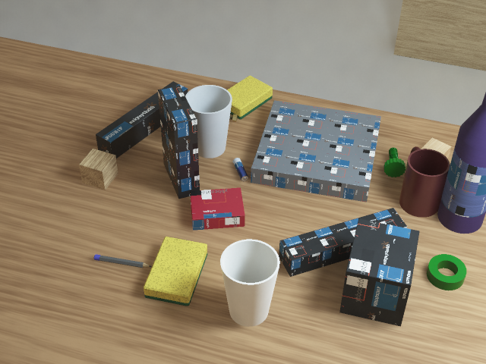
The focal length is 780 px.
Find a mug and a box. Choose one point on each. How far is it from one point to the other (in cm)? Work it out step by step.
Mug: at (421, 186), depth ≈ 128.0 cm
Box: at (179, 140), depth ≈ 126.3 cm
Gap across the image ≈ 40.5 cm
Depth gap = 128.0 − 126.3 = 1.7 cm
Total distance = √(gap across the image² + depth gap²) = √(40.5² + 1.7²) = 40.5 cm
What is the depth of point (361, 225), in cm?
117.6
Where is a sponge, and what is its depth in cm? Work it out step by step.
Location: (175, 271)
Edge pixels: (153, 262), (198, 278)
Size in pixels = √((198 − 153)² + (278 − 262)²) = 48 px
Real size ≈ 7.5 cm
Depth = focal length × real size / size in pixels = 780 × 7.5 / 48 = 121.9 cm
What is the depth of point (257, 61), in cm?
308.8
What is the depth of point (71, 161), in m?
1.421
